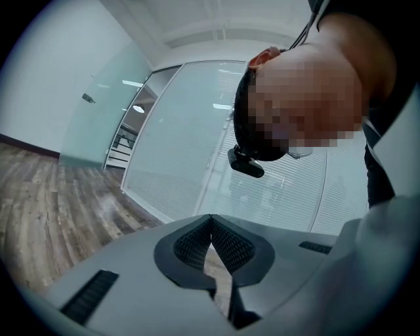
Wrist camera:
How long would a straight line from the point at (188, 177) to the point at (135, 92) be? Answer in m. Roughly is fine.
Answer:
2.12 meters
What is the distance between the point at (281, 221) and the point at (174, 169), measured point to point? Answer in m. Roughly is fine.
Answer:
1.08 meters
The point at (183, 132) — depth? Answer in m. Roughly is fine.
Answer:
0.98 meters
Need depth of the point at (174, 169) from the camera. Answer in m. Roughly is fine.
Answer:
0.94 meters
